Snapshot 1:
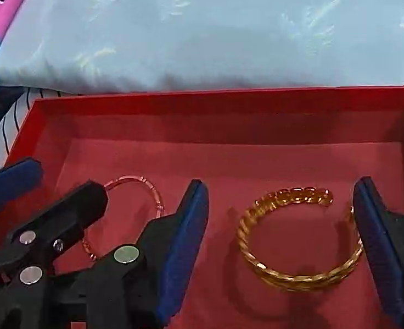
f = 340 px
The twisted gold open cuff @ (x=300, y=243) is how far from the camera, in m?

0.161

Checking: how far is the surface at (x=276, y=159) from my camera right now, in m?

0.184

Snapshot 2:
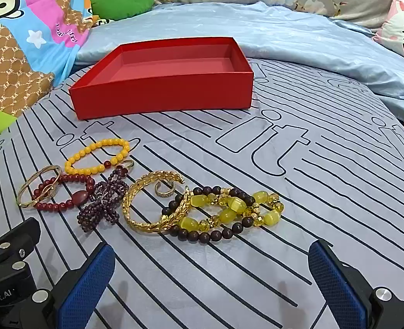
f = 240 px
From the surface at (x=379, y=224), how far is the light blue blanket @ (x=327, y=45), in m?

0.561

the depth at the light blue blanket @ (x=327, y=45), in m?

0.534

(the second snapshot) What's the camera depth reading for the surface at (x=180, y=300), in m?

0.134

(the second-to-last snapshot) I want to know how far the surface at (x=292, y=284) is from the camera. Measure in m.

0.151

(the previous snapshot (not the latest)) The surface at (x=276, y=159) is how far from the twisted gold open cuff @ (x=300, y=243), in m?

0.048

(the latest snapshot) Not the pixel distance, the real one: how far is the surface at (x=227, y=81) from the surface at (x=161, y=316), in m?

0.250

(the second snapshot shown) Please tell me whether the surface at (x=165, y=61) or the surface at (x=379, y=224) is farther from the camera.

surface at (x=165, y=61)

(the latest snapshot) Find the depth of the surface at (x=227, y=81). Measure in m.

0.276

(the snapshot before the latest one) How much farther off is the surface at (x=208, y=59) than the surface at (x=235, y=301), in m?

0.032

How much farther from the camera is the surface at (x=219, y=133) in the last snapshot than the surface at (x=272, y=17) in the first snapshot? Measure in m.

0.071

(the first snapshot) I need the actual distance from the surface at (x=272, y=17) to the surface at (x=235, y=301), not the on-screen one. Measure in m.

0.164

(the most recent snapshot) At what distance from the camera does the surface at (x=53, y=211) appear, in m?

0.191

